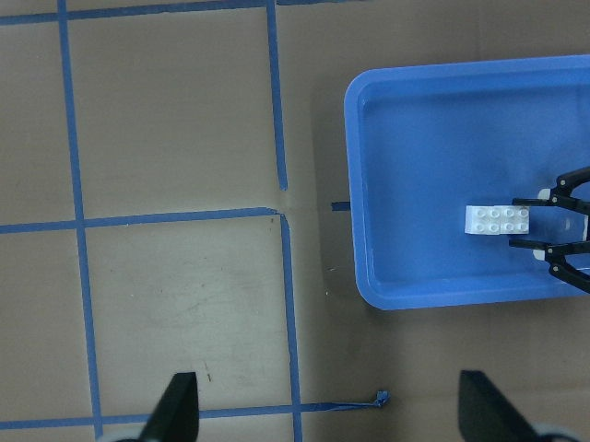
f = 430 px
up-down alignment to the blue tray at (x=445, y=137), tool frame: 0.120 meters up
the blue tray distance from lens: 0.496 meters
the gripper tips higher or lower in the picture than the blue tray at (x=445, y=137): lower
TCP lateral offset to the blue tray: 0.160 meters to the right
